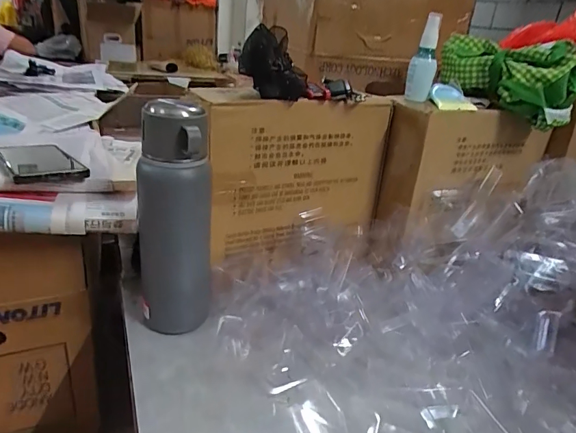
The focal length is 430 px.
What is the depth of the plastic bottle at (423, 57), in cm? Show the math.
Opposite edges: (439, 13), (411, 101)
Actual span: about 13.7 cm
Apparent span = sqrt((439 - 411)^2 + (101 - 13)^2) = 92 px
Depth = focal length * actual span / apparent span = 430 * 13.7 / 92 = 64.0 cm
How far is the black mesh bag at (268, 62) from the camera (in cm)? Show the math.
Opposite edges: (275, 26), (274, 99)
Actual span: about 9.7 cm
Apparent span = sqrt((275 - 274)^2 + (99 - 26)^2) = 73 px
Depth = focal length * actual span / apparent span = 430 * 9.7 / 73 = 57.1 cm
